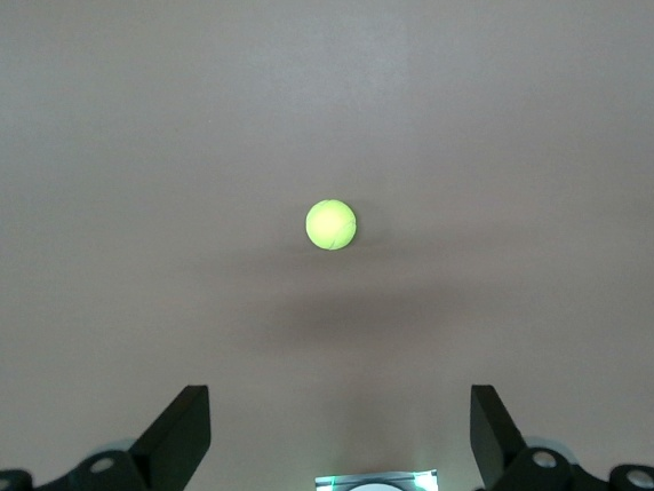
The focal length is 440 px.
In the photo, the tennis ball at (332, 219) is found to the left of the gripper.
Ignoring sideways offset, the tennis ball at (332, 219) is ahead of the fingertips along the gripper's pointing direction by 40.8 centimetres.
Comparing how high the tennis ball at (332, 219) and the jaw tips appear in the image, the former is higher.
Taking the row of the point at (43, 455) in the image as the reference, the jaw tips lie above it.
